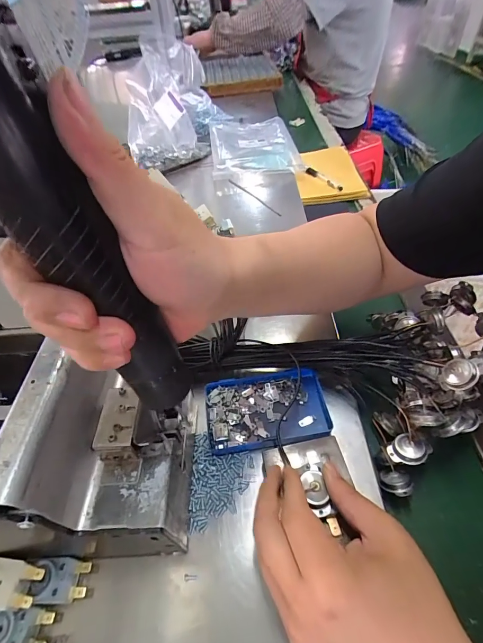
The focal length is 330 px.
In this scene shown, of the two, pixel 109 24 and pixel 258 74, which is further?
pixel 258 74

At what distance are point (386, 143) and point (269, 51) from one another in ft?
4.557

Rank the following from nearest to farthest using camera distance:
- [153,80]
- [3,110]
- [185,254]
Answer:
1. [3,110]
2. [185,254]
3. [153,80]

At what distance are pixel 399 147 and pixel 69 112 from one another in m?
2.776

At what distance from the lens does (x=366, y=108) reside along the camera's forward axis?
1.377 metres

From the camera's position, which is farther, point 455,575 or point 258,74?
point 258,74

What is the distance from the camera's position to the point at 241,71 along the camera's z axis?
1.205m

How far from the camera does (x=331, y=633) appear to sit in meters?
0.172

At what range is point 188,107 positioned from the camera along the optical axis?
2.767ft

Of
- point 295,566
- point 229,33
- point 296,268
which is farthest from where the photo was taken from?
point 229,33

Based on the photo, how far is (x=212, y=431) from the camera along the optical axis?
315 millimetres

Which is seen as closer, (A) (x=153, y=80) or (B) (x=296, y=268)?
(B) (x=296, y=268)

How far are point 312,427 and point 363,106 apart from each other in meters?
1.507

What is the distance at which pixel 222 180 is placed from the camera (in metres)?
0.672

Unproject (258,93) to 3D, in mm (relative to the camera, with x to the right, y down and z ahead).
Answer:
(59, -775, 1129)

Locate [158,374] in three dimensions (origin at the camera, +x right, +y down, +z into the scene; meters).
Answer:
(-0.044, 0.028, 0.177)

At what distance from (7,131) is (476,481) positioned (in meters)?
0.396

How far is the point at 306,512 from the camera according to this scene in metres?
0.207

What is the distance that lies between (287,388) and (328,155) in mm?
646

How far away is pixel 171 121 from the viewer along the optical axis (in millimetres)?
771

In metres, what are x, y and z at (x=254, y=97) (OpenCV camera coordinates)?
(0.044, -0.752, 1.114)

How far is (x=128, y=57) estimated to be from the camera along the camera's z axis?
163.1 cm
